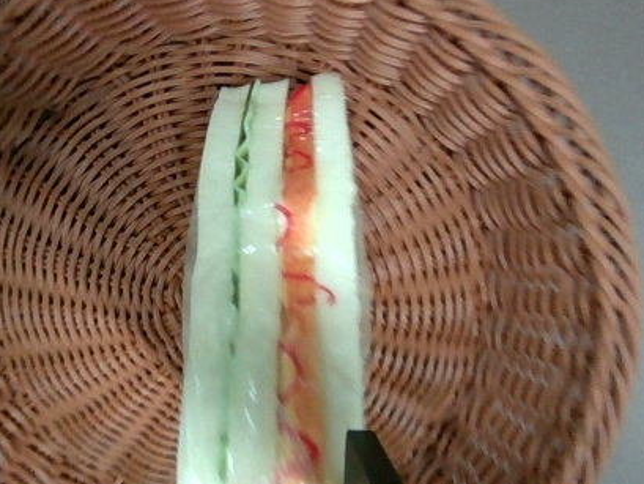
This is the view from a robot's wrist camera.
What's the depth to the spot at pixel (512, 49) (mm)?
The depth of the spot at pixel (512, 49) is 202mm.
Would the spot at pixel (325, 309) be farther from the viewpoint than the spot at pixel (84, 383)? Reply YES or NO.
NO
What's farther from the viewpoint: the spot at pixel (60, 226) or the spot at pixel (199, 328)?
Checking the spot at pixel (60, 226) against the spot at pixel (199, 328), the farther from the camera turns out to be the spot at pixel (60, 226).
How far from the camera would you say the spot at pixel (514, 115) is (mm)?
The depth of the spot at pixel (514, 115) is 217mm.
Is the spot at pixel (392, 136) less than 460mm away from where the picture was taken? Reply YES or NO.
YES
